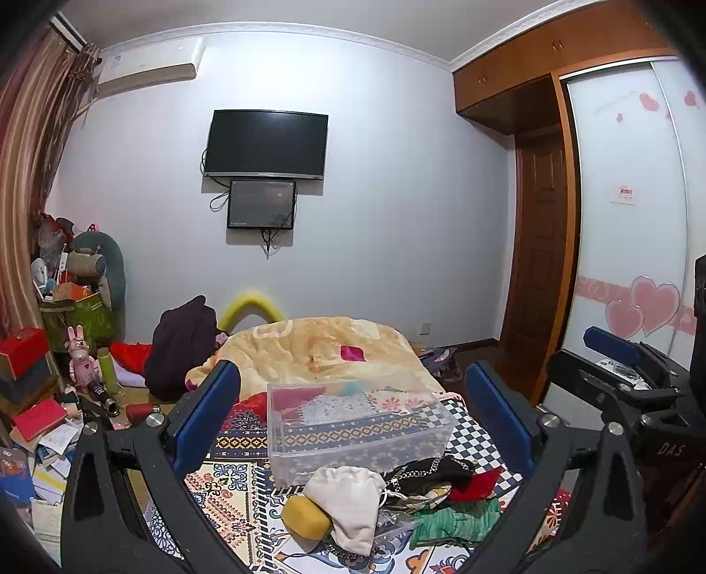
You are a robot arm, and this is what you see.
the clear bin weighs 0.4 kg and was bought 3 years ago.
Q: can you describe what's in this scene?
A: it's a bedroom with two dark screens on a pale wall, an air conditioner up high and a wardrobe with heart designs on the right. in front of the robot arms there's a clear bin and a small pile of cloth items on a patterned cover. the left side is cluttered with books, boxes and a pink bunny figure.
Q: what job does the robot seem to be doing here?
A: probably putting small items into a bin
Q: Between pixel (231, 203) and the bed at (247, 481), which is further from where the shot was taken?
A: pixel (231, 203)
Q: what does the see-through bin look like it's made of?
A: clear plastic
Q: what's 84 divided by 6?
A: 14
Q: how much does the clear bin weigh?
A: the clear bin weighs 0.4 kg.
